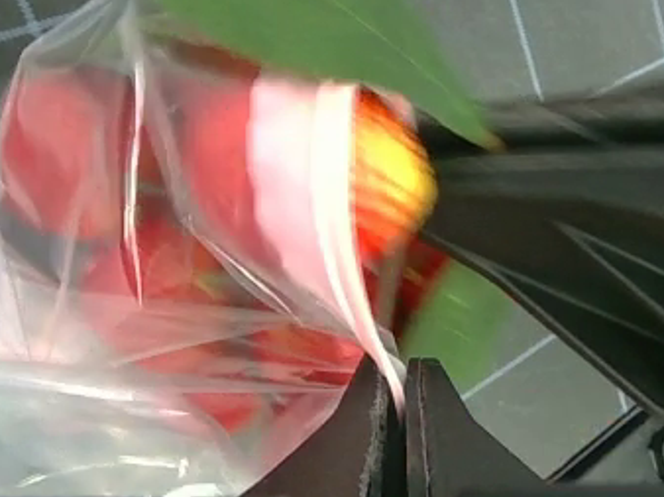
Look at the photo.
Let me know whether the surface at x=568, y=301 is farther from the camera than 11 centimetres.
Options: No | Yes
Yes

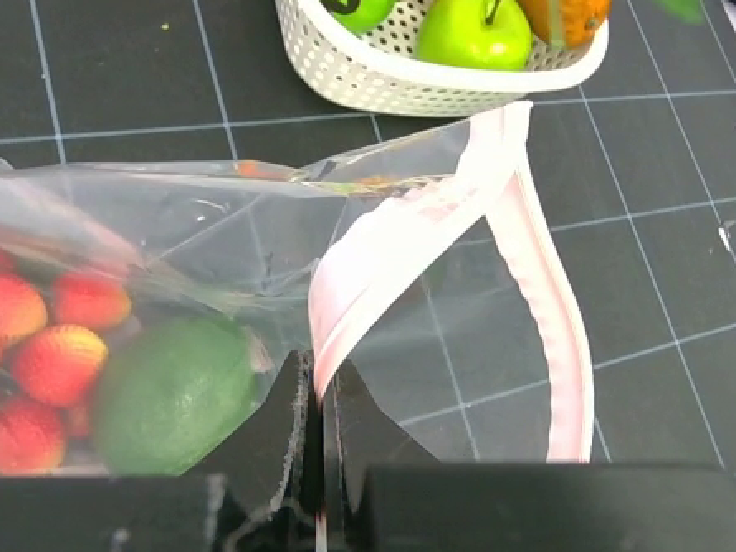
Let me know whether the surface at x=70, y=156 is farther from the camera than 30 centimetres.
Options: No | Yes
Yes

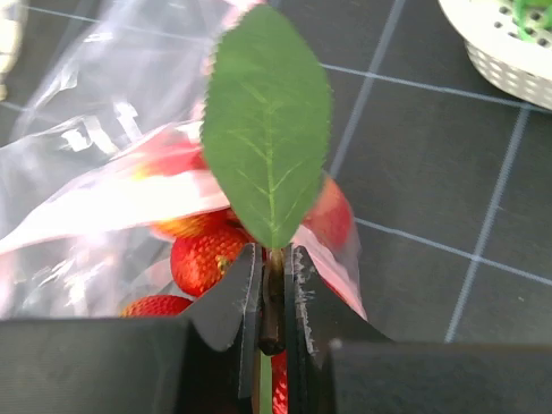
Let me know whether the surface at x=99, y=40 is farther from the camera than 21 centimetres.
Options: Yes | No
Yes

